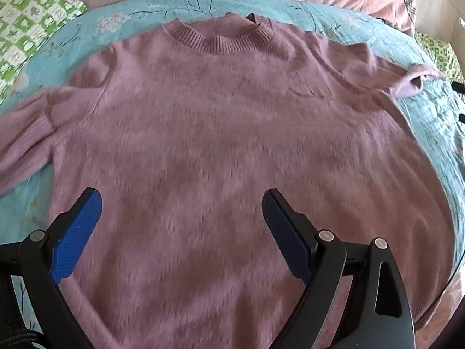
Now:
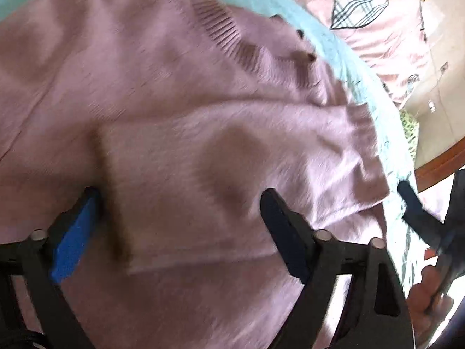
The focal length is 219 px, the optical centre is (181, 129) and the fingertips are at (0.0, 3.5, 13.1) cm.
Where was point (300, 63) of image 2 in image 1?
[250, 33]
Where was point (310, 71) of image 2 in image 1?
[260, 34]
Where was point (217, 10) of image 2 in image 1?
[183, 29]
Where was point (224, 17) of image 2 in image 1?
[188, 31]
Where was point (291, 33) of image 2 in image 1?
[236, 18]
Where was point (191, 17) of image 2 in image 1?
[172, 39]
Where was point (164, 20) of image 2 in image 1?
[157, 46]
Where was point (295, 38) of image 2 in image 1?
[240, 20]
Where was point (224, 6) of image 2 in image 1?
[186, 25]
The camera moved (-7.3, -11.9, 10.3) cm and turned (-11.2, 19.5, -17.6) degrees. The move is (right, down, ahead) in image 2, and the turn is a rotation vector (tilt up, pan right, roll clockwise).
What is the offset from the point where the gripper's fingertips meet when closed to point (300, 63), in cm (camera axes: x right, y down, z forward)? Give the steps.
Match in image 1: (250, 33)
Lens distortion: noticeable, but triangulation still works here
Without the rotation = (250, 33) rotated by (11.2, -19.5, 17.6) degrees = (210, 2)
Parallax in x = 210 - 300 = -90 px
Pixels from centre = 210 - 181 = 29 px
Depth = (focal length × move right - pixels from centre × move ahead) / parallax = (219 × (-7.3) - 29 × 10.3) / (-90) = (-1598.7 - 298.7) / (-90) = -1897.4 / (-90) = 21.1 cm
Right of the camera ≈ 13.3 cm
Down from the camera ≈ -7.5 cm
Offset = (right, down, depth) - fingertips = (13.3, -7.5, 21.1) - (0.0, 3.5, 13.1) = (13.3, -11.0, 8.0) cm
Would the fingertips close on that exact spot? no
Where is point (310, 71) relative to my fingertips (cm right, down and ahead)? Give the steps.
Match in image 1: (260, 34)
Lens distortion: noticeable, but triangulation still works here
Without the rotation = (260, 34) rotated by (11.2, -19.5, 17.6) degrees = (218, 8)
Parallax in x = 218 - 310 = -92 px
Pixels from centre = 218 - 181 = 37 px
Depth = (focal length × move right - pixels from centre × move ahead) / parallax = (219 × (-7.3) - 37 × 10.3) / (-92) = (-1598.7 - 381.1) / (-92) = -1979.8 / (-92) = 21.5 cm
Right of the camera ≈ 15.0 cm
Down from the camera ≈ -6.8 cm
Offset = (right, down, depth) - fingertips = (15.0, -6.8, 21.5) - (0.0, 3.5, 13.1) = (15.0, -10.3, 8.4) cm
Would the fingertips close on that exact spot? no
